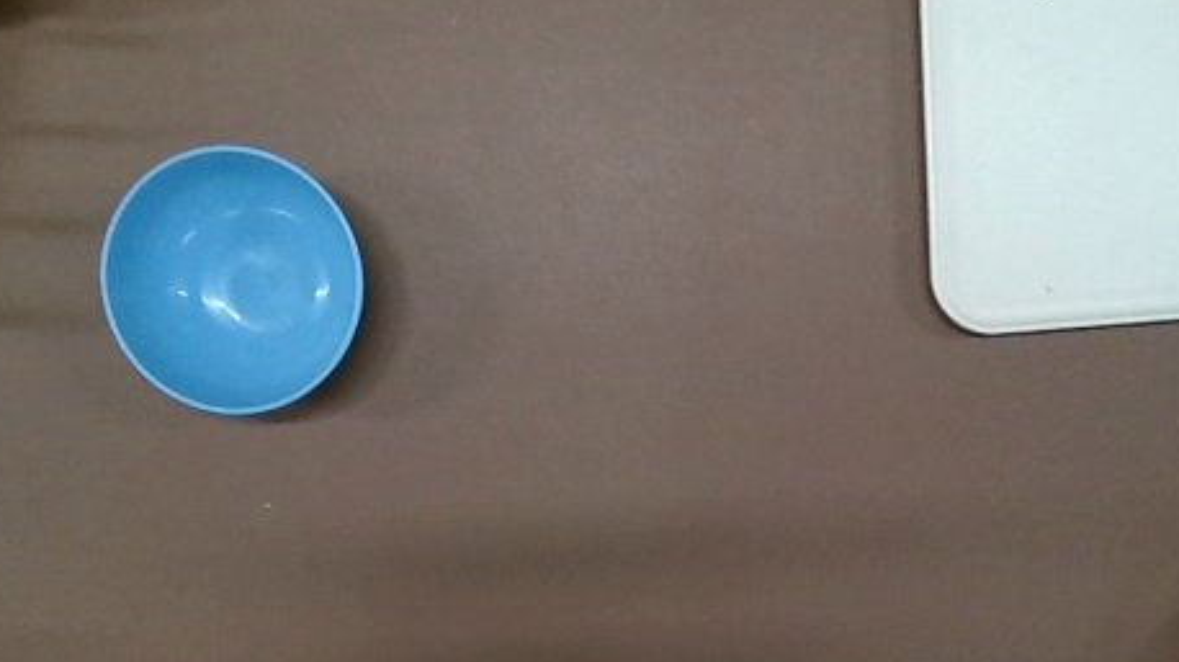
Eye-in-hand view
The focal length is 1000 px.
Suppose someone pokes the blue bowl at [232, 261] so it slides left in the picture; does it go toward the centre or away from the centre of the frame?
Away from the centre
To centre the blue bowl at [232, 261], which direction would be counterproductive to pan, left or right?
Right
